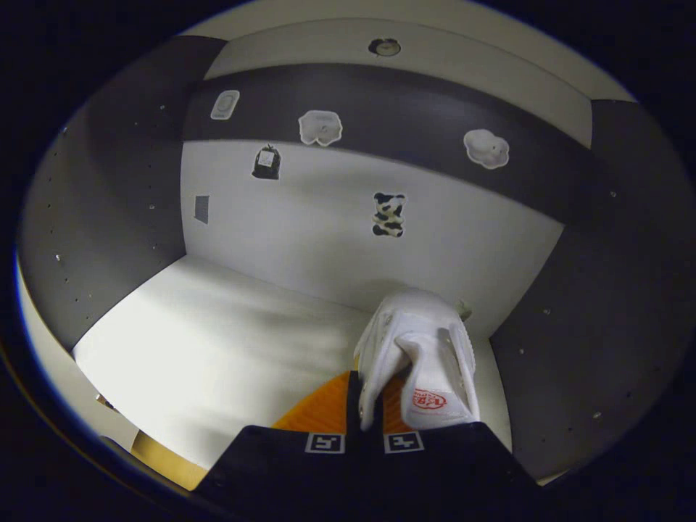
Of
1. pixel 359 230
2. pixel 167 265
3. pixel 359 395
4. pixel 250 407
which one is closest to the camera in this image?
pixel 359 395

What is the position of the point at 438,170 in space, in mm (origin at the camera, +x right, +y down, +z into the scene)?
(85, -98, 191)

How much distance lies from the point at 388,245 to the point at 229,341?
0.208 meters

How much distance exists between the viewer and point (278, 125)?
0.198 meters

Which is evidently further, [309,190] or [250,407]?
[309,190]

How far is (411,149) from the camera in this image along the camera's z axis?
0.188 meters

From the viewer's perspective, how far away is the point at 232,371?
0.581 ft

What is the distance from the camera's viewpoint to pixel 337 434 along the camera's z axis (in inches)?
2.56

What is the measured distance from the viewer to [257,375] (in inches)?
7.14

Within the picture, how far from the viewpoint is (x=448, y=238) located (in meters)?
0.224

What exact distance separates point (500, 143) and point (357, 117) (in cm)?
14.1

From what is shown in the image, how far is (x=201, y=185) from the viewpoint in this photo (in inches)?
9.90

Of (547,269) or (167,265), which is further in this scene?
(167,265)

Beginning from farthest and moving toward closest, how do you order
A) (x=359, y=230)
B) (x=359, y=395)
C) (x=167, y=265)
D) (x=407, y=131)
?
(x=167, y=265), (x=359, y=230), (x=407, y=131), (x=359, y=395)

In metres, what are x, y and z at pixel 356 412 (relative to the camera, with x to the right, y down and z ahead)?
(0.003, 0.080, 0.086)

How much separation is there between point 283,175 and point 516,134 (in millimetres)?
249

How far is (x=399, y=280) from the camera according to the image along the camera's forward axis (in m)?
0.262

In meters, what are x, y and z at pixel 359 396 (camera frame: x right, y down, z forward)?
(0.005, 0.080, 0.101)

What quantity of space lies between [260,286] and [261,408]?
18.7 cm

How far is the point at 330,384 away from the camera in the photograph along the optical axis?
0.377 feet

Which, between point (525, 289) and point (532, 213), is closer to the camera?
point (532, 213)

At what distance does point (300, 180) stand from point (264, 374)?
0.730ft

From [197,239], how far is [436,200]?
33.2 centimetres
